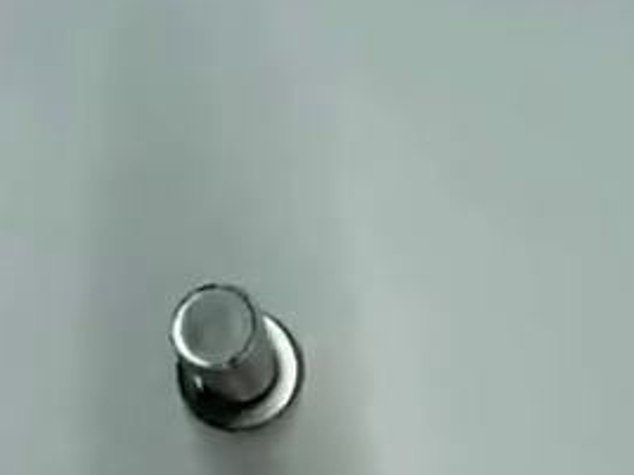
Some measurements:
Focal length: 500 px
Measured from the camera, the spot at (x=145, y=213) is 18.0 centimeters away.
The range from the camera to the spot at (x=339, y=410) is 15.4 centimeters.
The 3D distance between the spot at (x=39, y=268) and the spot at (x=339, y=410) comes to 12.3 centimeters.
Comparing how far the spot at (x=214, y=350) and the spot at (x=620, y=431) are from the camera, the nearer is the spot at (x=214, y=350).
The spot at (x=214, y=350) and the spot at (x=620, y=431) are 15.7 centimeters apart.
